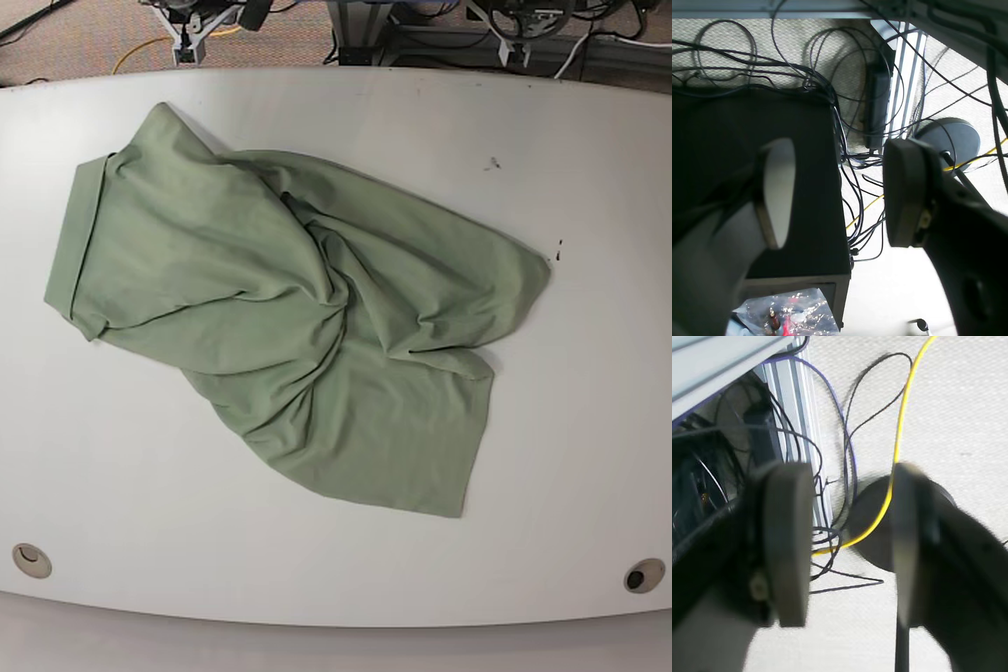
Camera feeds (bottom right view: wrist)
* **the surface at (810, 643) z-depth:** 98.5 centimetres
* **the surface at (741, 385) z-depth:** 64.3 centimetres
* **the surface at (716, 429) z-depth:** 65.2 centimetres
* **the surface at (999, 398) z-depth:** 64.5 centimetres
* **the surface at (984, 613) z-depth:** 6.9 centimetres
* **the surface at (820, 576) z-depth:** 86.2 centimetres
